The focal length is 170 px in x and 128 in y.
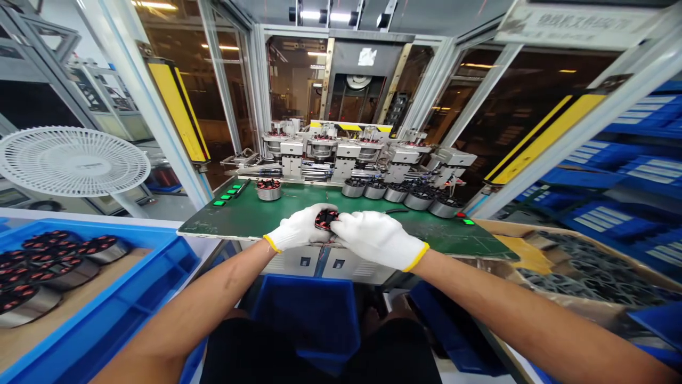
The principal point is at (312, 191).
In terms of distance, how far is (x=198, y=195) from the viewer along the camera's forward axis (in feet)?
1.74

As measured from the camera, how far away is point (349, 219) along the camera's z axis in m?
0.27

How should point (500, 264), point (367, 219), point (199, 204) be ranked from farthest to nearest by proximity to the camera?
point (199, 204)
point (500, 264)
point (367, 219)

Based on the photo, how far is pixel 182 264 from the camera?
1.392 ft

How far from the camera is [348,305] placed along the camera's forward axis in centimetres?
86.6

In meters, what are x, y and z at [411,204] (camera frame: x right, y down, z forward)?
(0.281, 0.048, 0.476)

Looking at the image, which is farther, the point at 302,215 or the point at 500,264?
the point at 500,264

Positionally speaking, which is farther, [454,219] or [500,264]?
[454,219]

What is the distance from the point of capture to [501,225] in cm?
52.8

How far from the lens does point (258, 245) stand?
28.2cm

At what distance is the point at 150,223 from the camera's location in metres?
0.77

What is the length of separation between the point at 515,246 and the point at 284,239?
0.71 metres

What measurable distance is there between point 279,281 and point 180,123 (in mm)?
1045

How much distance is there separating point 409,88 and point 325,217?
1.45 m

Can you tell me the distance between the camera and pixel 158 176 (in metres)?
1.90

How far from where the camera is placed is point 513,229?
52.4cm

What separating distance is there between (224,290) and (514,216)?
3.31m

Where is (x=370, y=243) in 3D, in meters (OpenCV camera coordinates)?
(0.079, 0.094, 0.229)

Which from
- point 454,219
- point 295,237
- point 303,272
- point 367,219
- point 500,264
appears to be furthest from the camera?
point 303,272

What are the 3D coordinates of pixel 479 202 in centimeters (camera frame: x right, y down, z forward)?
(51.1, 4.5, 51.0)

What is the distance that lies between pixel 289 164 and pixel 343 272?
32.01 inches

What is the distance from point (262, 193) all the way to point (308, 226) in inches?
8.70

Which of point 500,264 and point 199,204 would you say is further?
point 199,204
